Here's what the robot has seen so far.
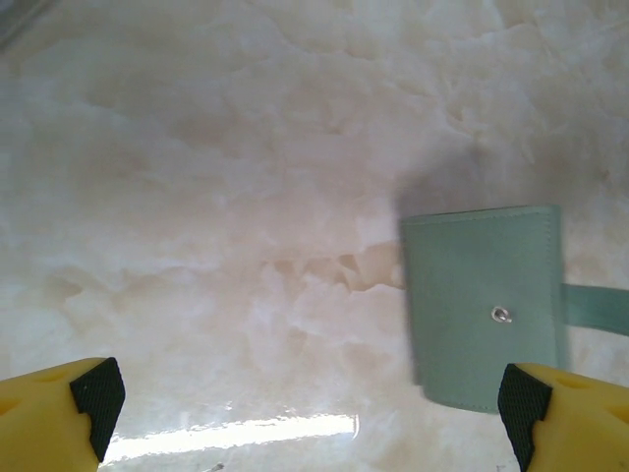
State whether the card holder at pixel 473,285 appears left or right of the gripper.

right

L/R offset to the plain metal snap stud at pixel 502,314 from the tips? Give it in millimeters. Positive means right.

+94

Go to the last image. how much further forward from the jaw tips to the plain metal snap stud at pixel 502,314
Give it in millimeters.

86

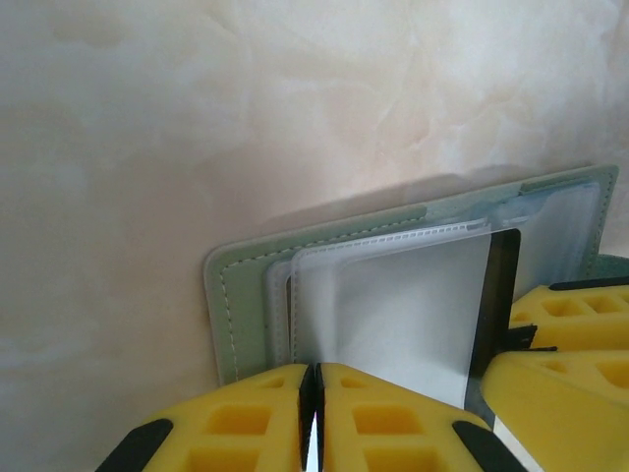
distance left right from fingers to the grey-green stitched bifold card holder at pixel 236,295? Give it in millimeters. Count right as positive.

-16

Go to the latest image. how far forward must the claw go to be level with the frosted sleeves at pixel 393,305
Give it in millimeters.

17

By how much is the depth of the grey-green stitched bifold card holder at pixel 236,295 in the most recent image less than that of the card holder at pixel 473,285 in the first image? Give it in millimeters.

115

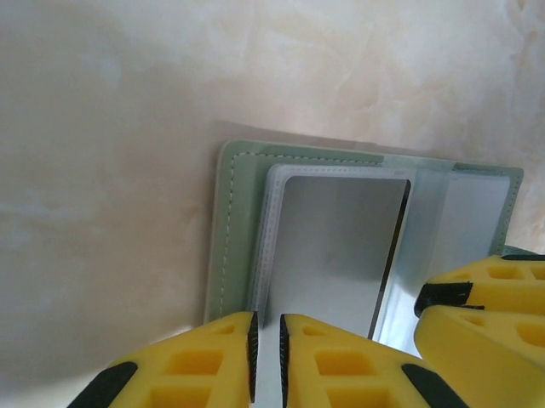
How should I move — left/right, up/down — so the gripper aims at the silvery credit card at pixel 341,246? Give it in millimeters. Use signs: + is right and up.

+25, +9

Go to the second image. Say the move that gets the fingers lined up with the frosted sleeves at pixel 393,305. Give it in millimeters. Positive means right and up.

+22, +10

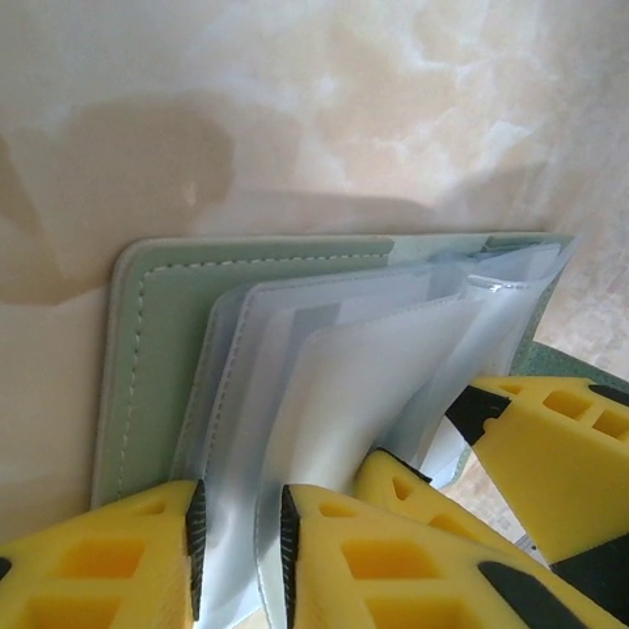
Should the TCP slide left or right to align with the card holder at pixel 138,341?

left

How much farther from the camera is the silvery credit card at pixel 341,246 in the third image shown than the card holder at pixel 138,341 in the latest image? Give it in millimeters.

41

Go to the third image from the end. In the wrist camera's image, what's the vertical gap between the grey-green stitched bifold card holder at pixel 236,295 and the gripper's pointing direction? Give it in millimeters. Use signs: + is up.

+25

